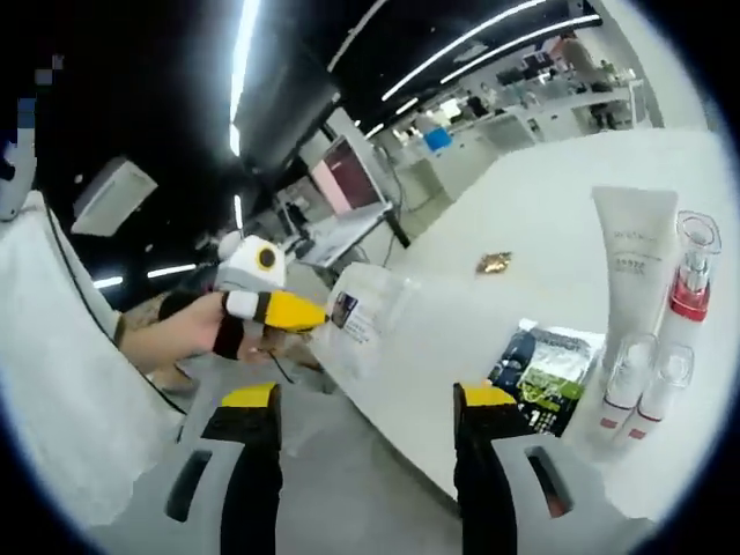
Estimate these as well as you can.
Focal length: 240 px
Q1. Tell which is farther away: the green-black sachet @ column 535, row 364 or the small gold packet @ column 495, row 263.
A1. the small gold packet

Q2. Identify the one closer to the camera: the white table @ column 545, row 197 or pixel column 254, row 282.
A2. pixel column 254, row 282

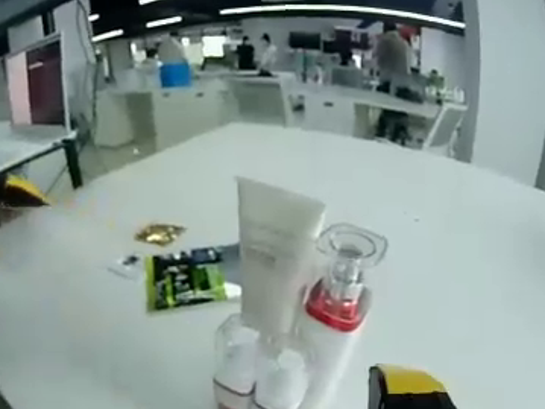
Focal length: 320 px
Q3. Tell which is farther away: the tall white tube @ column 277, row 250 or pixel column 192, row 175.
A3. pixel column 192, row 175

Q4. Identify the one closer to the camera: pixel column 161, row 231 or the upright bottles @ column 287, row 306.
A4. the upright bottles @ column 287, row 306

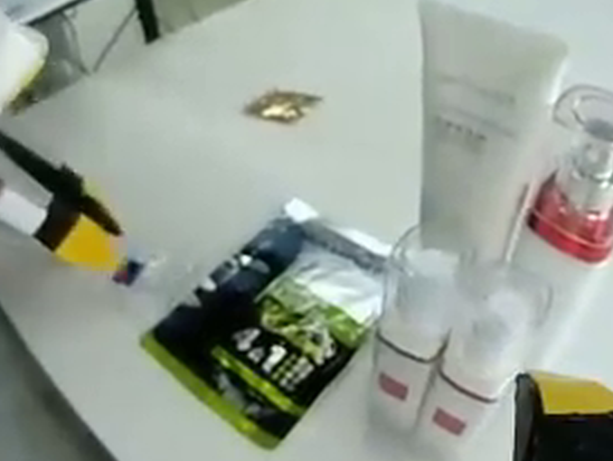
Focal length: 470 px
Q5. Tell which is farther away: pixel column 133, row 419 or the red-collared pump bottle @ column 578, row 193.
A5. pixel column 133, row 419

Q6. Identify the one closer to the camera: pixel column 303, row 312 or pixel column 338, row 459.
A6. pixel column 338, row 459

